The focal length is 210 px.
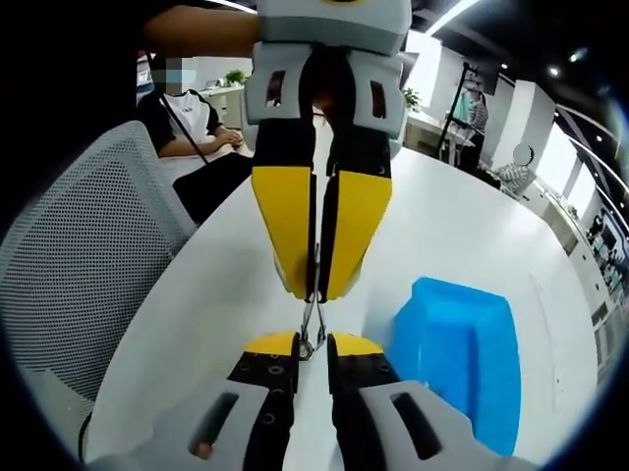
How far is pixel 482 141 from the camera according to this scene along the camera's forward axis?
1452mm

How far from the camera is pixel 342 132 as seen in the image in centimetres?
7.5

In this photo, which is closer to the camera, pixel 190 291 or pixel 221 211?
pixel 190 291

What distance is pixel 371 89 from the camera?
0.08 meters

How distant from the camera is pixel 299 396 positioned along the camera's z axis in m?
0.12

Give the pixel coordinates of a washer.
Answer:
[305, 349]

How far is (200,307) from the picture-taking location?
15.7 centimetres

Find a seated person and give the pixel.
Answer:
[193, 117]

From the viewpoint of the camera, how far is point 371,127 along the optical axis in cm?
7.5

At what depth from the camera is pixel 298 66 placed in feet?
0.24

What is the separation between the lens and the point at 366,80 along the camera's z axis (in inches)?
3.03

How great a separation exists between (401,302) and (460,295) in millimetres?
61

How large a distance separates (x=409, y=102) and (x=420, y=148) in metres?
0.73

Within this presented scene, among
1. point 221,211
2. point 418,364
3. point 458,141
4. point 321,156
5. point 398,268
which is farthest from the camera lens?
point 458,141

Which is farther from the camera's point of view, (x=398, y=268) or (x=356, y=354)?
(x=398, y=268)

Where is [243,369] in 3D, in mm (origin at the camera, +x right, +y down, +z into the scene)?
(-28, 50, 65)

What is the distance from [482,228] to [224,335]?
453mm

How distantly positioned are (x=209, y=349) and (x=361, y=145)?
0.17 meters

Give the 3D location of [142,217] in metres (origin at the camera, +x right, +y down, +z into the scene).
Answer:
(-0.188, -0.025, 0.166)
